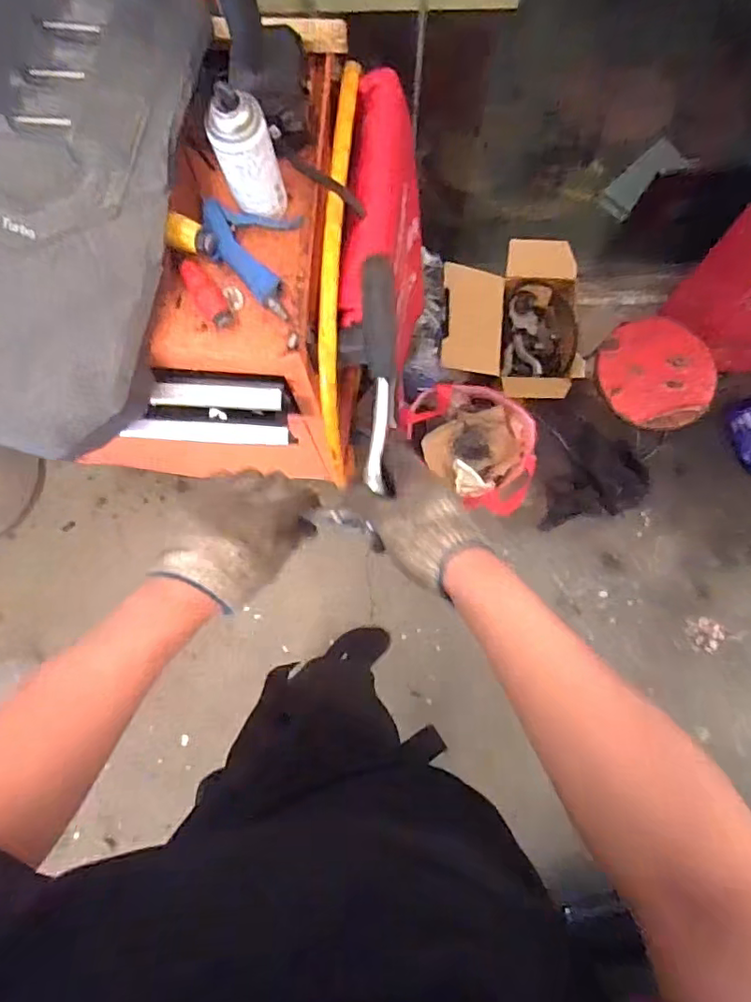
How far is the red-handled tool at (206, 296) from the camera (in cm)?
66.6
